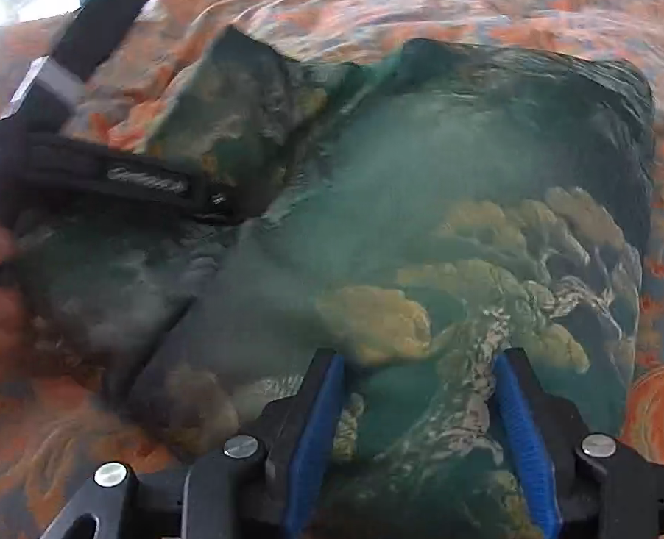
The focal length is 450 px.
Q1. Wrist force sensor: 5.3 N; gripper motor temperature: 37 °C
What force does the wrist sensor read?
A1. 5.3 N

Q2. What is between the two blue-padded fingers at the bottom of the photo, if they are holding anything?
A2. Nothing gripped; the fingers are open over cloth

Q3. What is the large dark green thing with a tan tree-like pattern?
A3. It is a piece of patterned fabric, partly folded.

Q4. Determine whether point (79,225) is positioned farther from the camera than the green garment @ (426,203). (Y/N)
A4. Y.

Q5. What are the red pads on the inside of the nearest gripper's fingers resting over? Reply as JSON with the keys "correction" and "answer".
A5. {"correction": "The pads are blue, not red.", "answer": "patterned green cloth"}

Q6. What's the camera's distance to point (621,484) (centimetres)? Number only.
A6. 6

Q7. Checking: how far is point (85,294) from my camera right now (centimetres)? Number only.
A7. 15

